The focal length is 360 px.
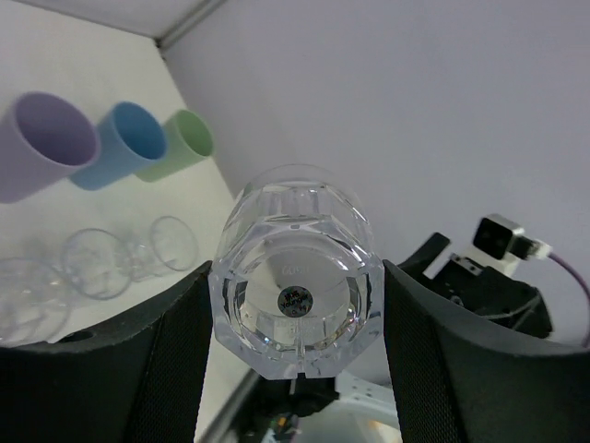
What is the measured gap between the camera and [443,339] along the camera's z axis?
0.07m

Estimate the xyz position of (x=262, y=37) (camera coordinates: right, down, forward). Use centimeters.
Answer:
(-8.3, -40.5, 78.4)

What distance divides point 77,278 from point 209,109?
1.780 feet

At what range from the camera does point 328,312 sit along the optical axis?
0.13 metres

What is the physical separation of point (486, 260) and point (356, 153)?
0.44 metres

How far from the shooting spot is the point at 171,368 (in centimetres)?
9.7

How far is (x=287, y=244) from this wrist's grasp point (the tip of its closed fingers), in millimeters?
32

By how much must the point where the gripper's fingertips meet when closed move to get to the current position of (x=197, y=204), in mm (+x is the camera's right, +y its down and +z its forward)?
(-204, -56, 574)

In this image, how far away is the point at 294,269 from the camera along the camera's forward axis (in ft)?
0.40

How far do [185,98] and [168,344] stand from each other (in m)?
0.89

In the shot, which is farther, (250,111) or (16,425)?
(250,111)

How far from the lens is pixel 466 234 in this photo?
765 mm

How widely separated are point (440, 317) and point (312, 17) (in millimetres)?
793

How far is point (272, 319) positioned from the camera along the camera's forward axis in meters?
0.13

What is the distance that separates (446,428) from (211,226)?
0.69 metres

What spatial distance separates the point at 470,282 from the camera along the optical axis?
15.09 inches

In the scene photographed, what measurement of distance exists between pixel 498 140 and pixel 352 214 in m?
0.67

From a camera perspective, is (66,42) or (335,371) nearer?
(335,371)

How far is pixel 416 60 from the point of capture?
70.1 centimetres

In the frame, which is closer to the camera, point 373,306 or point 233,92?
point 373,306

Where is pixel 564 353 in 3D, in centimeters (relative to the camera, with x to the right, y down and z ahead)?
(3.0, 1.5, 4.1)

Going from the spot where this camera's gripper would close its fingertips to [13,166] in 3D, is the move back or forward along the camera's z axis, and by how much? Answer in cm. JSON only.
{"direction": "forward", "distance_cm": 20.9}

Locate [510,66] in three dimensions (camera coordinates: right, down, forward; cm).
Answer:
(38.3, -28.5, 65.3)

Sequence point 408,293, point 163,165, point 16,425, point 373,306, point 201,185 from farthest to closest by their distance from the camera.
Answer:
point 201,185
point 163,165
point 373,306
point 408,293
point 16,425

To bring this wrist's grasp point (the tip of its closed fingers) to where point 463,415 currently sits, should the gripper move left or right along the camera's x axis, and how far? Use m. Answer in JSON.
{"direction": "right", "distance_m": 0.032}

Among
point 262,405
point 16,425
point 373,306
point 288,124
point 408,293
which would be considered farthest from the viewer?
point 288,124

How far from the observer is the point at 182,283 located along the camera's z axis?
0.12 metres
